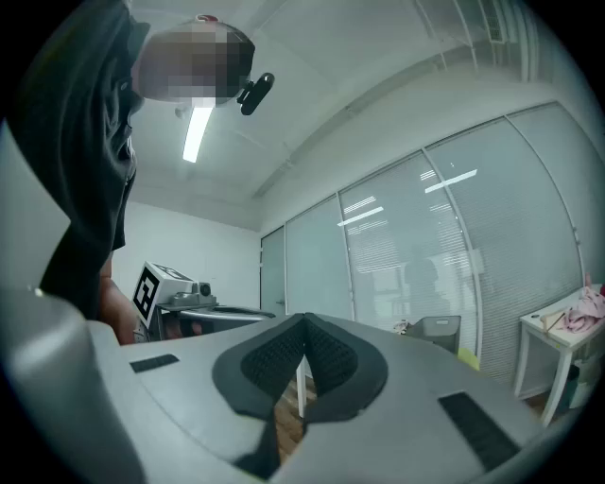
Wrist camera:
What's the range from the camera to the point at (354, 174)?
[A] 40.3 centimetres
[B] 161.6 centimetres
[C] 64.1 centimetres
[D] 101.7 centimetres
B
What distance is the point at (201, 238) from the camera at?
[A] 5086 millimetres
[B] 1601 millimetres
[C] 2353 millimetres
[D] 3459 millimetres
C
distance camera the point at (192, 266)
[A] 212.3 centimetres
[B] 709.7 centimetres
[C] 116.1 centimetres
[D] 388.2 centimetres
A
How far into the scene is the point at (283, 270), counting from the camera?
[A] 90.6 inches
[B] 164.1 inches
A
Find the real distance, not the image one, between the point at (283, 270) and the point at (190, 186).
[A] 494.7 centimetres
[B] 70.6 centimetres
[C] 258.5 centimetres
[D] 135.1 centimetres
C
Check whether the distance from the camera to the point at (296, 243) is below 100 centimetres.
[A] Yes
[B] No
B
